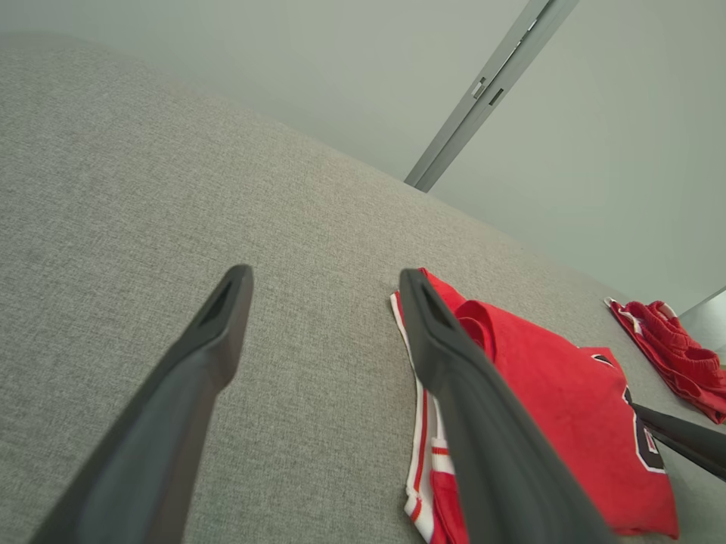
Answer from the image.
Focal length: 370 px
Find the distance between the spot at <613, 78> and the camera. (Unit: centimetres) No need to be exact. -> 69 cm
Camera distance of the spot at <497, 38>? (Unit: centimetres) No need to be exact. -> 64 cm
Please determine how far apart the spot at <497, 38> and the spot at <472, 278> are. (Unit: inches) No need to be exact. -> 20 in
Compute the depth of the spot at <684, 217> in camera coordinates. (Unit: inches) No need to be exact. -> 35 in
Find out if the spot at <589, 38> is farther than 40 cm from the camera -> yes
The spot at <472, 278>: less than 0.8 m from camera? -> yes
